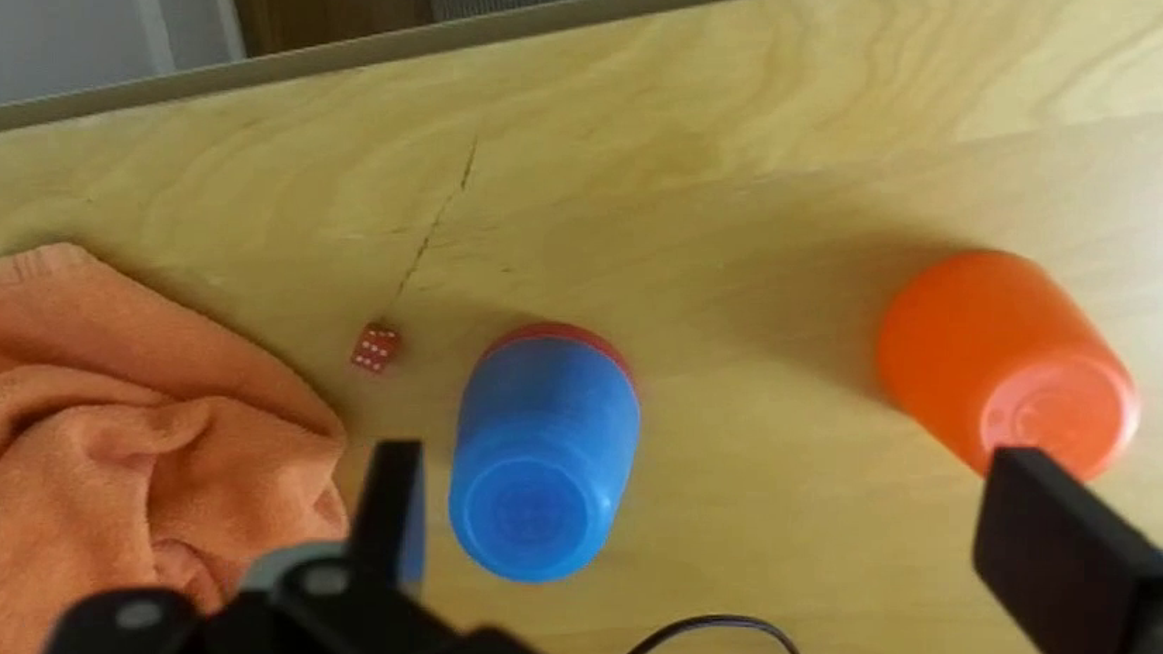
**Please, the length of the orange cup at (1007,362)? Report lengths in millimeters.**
about 102 mm

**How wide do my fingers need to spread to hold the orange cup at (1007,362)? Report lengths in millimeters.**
about 65 mm

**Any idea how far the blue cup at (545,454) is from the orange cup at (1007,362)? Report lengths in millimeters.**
about 152 mm

